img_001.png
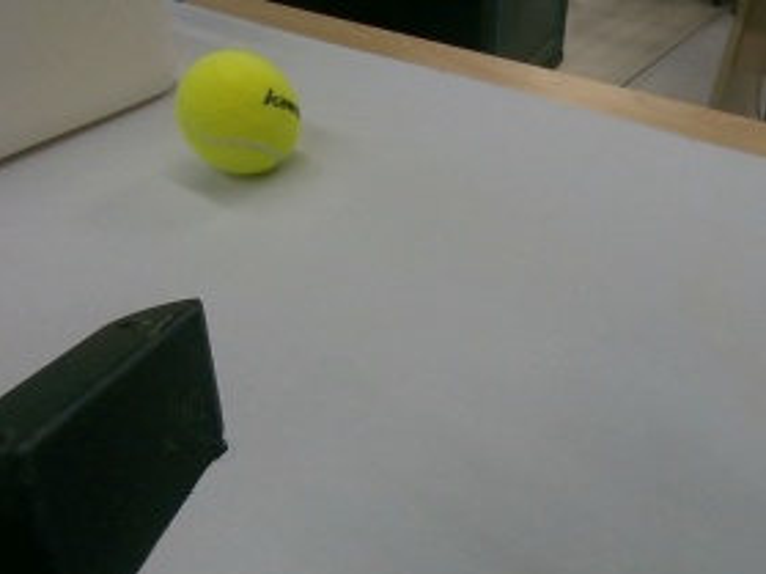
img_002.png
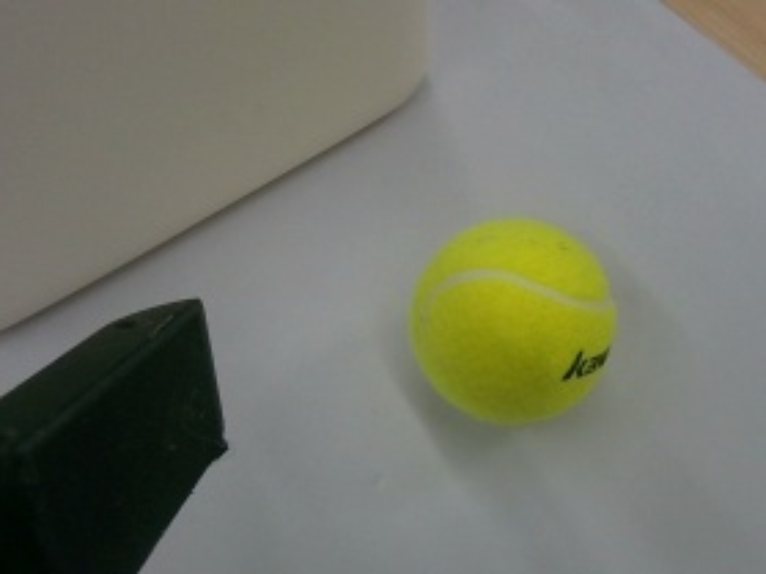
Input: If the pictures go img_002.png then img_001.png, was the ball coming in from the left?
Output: no
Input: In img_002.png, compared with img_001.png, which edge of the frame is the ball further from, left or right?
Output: left
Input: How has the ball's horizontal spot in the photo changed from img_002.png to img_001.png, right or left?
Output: left
